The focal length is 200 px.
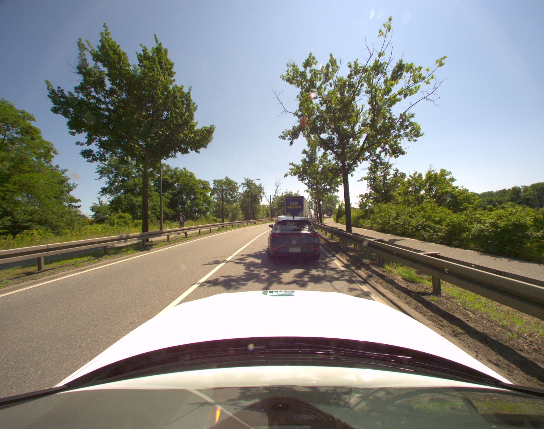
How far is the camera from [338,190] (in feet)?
70.7

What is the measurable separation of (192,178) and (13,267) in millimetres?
35325

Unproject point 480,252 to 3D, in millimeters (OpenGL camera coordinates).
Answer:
(6274, -1182, -6226)

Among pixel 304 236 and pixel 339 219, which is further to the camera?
pixel 339 219

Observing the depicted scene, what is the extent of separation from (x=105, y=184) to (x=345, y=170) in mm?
31115

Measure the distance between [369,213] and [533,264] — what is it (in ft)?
43.7

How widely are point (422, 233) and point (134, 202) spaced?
92.8 feet

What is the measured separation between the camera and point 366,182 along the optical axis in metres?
20.5

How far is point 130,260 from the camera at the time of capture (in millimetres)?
7136

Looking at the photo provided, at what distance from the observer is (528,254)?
519 centimetres

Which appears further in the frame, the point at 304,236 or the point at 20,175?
the point at 20,175

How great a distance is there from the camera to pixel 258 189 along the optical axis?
115 feet

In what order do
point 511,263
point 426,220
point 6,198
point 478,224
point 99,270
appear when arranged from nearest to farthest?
point 511,263
point 99,270
point 478,224
point 426,220
point 6,198

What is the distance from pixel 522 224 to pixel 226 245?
33.6 ft

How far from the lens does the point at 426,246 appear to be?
7.68 m

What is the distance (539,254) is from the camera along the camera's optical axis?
5.02 metres

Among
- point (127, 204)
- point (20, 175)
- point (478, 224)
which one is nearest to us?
point (478, 224)

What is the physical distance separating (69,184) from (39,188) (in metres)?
7.99

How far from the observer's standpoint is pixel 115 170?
2648 centimetres

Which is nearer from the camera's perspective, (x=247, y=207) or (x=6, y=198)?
(x=6, y=198)

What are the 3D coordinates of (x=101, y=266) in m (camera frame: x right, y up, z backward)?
(-5.24, -1.60, -6.12)

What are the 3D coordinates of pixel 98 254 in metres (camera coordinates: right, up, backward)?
(-6.73, -1.55, -7.70)

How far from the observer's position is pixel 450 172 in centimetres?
1398
